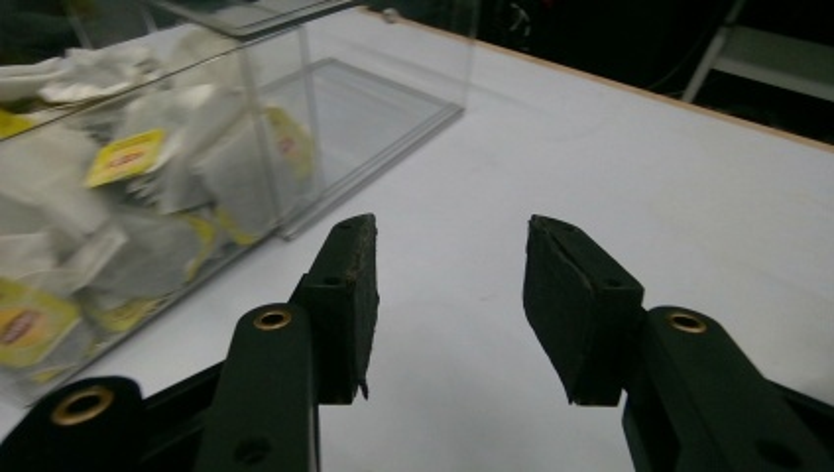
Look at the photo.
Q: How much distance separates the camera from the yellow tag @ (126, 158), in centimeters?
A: 16.6 cm.
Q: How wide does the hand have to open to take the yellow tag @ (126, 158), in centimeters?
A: 1.5 cm.
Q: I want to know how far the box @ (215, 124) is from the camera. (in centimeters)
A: 17.7 cm.
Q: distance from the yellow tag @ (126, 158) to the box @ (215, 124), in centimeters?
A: 3.5 cm.
